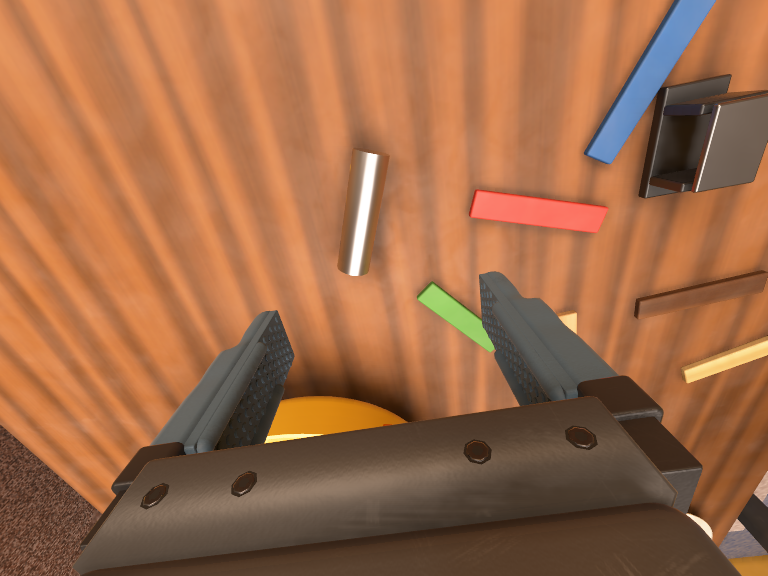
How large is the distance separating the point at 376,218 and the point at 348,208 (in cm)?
2.7

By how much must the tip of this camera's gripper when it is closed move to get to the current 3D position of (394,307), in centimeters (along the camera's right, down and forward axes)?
(1.3, 0.8, 20.5)

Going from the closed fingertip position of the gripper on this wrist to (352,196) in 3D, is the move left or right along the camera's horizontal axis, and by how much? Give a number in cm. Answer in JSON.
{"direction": "left", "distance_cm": 2.6}

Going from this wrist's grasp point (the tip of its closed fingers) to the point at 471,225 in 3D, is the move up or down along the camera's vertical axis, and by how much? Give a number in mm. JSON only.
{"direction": "up", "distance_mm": 76}

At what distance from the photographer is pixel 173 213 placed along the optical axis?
305mm

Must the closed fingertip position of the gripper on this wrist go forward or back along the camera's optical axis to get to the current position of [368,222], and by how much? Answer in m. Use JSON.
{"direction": "forward", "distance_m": 0.128}

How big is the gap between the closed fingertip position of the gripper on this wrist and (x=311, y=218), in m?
0.19

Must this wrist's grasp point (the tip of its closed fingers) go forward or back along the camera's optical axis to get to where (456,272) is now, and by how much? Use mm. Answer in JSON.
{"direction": "forward", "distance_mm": 185}

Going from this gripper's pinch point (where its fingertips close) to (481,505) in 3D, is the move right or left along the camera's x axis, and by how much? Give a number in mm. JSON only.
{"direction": "right", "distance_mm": 16}

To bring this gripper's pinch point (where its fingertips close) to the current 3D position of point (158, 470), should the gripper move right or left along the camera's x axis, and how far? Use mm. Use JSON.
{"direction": "left", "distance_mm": 45}

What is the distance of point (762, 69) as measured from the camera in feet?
0.84

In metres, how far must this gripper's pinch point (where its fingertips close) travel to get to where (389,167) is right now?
0.18

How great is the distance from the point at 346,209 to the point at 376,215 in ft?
0.09

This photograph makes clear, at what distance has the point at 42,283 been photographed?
339 mm

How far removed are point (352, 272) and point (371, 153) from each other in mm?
107

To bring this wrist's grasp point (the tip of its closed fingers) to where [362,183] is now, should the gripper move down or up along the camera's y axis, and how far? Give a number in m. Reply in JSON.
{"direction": "up", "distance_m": 0.101}

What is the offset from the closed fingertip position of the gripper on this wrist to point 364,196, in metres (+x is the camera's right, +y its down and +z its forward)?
(-0.015, -0.092, 0.115)

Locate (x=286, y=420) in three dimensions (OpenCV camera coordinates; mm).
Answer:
(-98, 133, 317)

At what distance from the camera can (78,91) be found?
0.843 ft

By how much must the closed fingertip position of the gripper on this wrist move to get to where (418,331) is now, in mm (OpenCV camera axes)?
(42, 37, 221)
